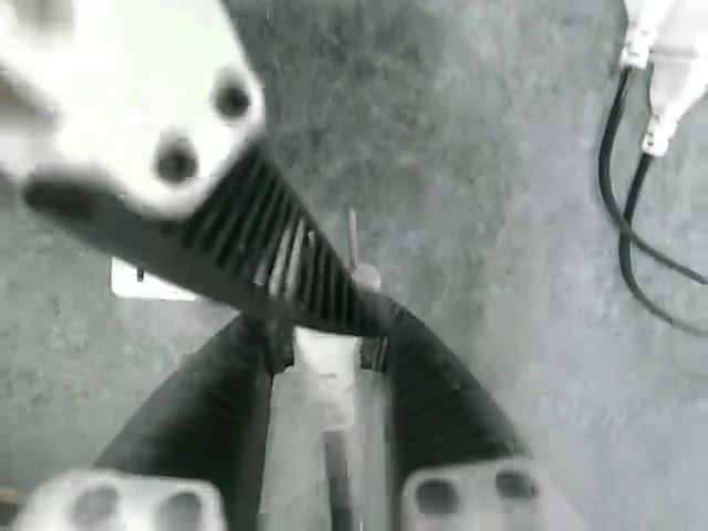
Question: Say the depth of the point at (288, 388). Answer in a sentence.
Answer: I'd say 219 millimeters.

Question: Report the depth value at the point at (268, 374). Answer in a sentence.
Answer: Its depth is about 117 millimeters.

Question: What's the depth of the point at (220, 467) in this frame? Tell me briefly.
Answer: About 86 millimeters from the camera.

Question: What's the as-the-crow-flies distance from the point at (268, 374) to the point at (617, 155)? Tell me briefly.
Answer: Roughly 204 millimeters in a straight line.

